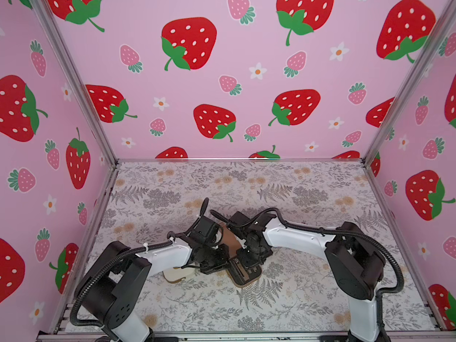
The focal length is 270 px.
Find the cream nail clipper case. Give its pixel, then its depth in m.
(174, 274), 0.874 m
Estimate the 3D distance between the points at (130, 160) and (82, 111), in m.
0.297
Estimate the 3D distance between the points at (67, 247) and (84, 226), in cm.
13.2
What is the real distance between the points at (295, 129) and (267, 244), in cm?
64.0
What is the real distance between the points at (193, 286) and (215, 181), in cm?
45.4
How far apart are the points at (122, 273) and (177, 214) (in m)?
0.542
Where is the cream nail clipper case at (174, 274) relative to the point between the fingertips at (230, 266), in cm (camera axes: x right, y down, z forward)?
-18.5, 2.0, -2.4
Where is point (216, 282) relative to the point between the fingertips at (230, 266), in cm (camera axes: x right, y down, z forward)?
-4.7, 4.8, -1.7
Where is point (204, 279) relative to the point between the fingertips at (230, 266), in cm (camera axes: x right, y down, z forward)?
-8.6, 3.9, -1.1
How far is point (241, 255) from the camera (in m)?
0.834
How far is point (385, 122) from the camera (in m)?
1.096
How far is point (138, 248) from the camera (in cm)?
51.8
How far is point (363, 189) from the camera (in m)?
1.135
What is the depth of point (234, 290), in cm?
86.1
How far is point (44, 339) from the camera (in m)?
0.782
